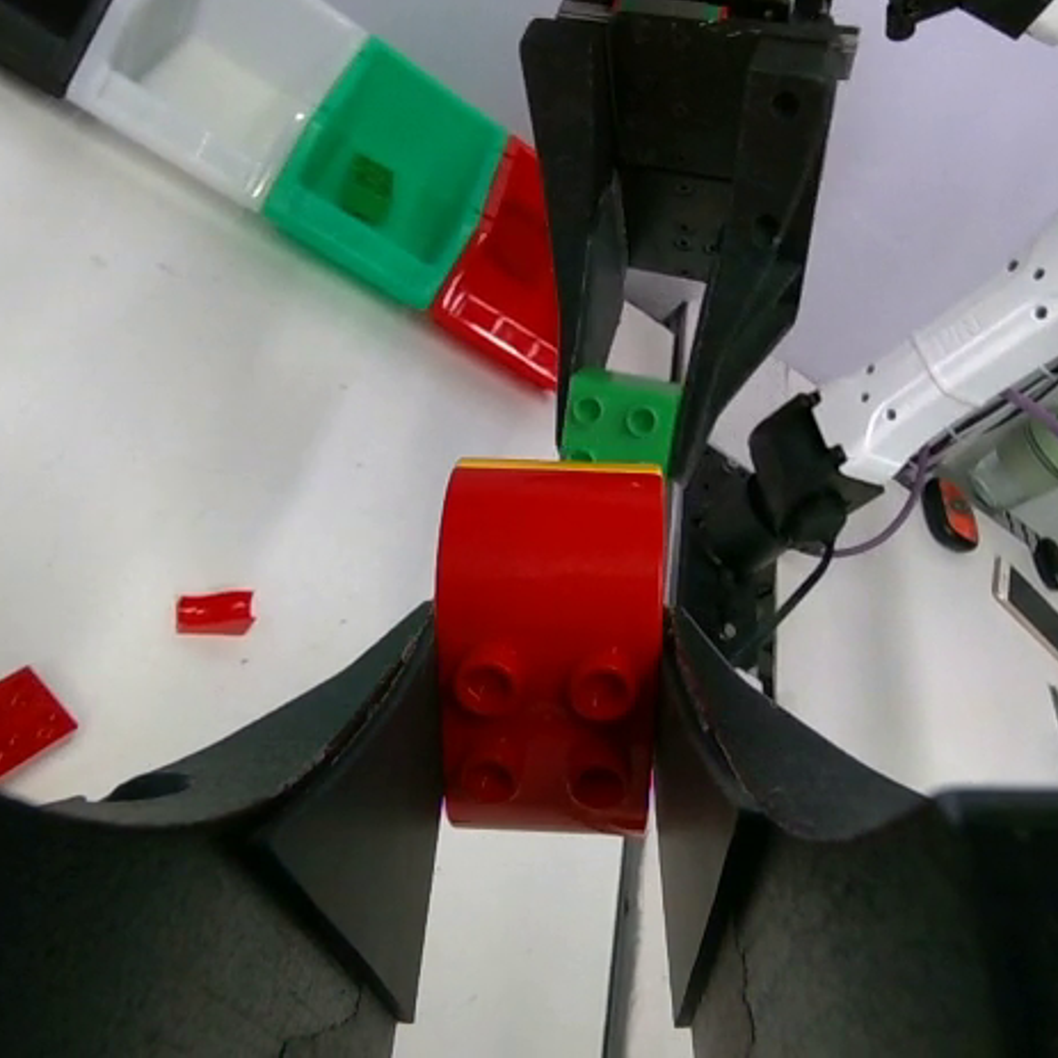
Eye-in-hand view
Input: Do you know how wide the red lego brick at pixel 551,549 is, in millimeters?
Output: Approx. 31 millimeters.
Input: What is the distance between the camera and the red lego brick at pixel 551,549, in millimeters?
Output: Approx. 126 millimeters.
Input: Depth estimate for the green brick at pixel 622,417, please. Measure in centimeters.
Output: Approx. 27.7 centimeters.
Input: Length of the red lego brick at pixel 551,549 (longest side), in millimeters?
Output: Approx. 55 millimeters.
